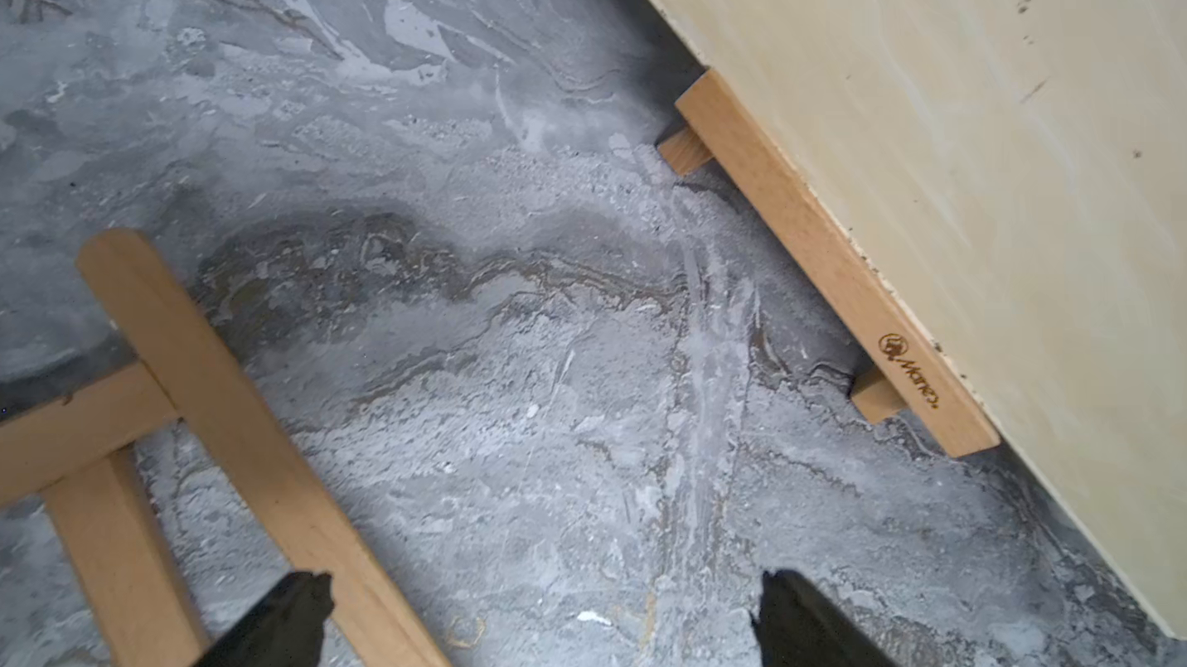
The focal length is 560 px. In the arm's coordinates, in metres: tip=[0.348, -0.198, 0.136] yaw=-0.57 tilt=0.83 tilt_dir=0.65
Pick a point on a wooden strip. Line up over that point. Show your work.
Wooden strip: pixel (132, 281)
Where the gripper would land: (430, 538)
Gap right in the picture ~ -0.096 m
Gap up in the picture ~ 0.072 m
Picture right, in the arm's axes = (cos(yaw), sin(yaw)) = (cos(-0.57), sin(-0.57)) = (0.842, -0.540)
Picture up, in the arm's axes = (-sin(yaw), cos(yaw)) = (0.540, 0.842)
Move = gap right * picture right + gap up * picture up = -0.096 * (0.842, -0.540) + 0.072 * (0.540, 0.842) = (-0.042, 0.112) m
Target = tip + move = (0.348, -0.198) + (-0.042, 0.112) = (0.306, -0.086) m
Distance to move = sqrt((-0.042)**2 + 0.112**2) = 0.120 m
Lined up before moving (within 0.02 m)? 0.120 >= 0.02, so no
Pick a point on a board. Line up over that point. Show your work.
Board: pixel (1027, 28)
Where the gripper would land: (430, 538)
Gap right in the picture ~ 0.171 m
Gap up in the picture ~ 0.156 m
Picture right, in the arm's axes = (cos(yaw), sin(yaw)) = (cos(-0.57), sin(-0.57)) = (0.842, -0.540)
Picture up, in the arm's axes = (-sin(yaw), cos(yaw)) = (0.540, 0.842)
Move = gap right * picture right + gap up * picture up = 0.171 * (0.842, -0.540) + 0.156 * (0.540, 0.842) = (0.228, 0.039) m
Target = tip + move = (0.348, -0.198) + (0.228, 0.039) = (0.576, -0.159) m
Distance to move = sqrt(0.228**2 + 0.039**2) = 0.231 m
Lined up before moving (within 0.02 m)? 0.231 >= 0.02, so no
